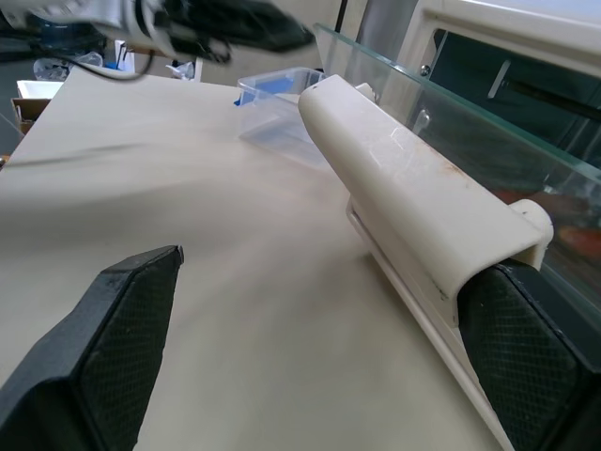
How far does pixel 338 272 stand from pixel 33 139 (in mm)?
349

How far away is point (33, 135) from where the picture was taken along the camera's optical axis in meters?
0.395

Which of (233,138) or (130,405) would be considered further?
(233,138)

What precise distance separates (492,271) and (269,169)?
0.379 meters

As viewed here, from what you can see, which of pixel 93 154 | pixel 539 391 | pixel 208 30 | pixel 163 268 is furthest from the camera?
pixel 93 154

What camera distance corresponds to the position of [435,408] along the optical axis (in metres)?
0.217

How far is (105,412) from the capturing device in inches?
2.43

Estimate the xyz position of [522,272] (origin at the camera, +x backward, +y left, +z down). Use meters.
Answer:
(-0.072, -0.044, 0.009)

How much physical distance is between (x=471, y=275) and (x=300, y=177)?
1.214ft

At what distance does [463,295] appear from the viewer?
8.1cm

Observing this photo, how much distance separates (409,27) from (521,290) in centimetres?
23.6

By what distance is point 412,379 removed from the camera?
232 millimetres

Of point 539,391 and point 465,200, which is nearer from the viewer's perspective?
point 539,391

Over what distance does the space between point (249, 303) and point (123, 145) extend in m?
0.267

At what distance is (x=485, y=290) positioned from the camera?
0.248ft

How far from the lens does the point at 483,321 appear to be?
3.00 inches

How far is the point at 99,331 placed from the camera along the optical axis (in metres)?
0.061

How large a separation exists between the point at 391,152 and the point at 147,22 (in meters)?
0.219

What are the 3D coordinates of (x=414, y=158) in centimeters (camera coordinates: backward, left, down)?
(-10.3, -3.3, -1.8)

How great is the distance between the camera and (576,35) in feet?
0.521

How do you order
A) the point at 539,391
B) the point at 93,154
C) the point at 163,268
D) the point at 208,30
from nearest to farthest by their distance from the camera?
the point at 539,391 < the point at 163,268 < the point at 208,30 < the point at 93,154

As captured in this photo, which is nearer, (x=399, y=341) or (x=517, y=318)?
(x=517, y=318)

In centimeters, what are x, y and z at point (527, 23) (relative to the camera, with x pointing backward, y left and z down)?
(-18.0, -11.4, -9.9)
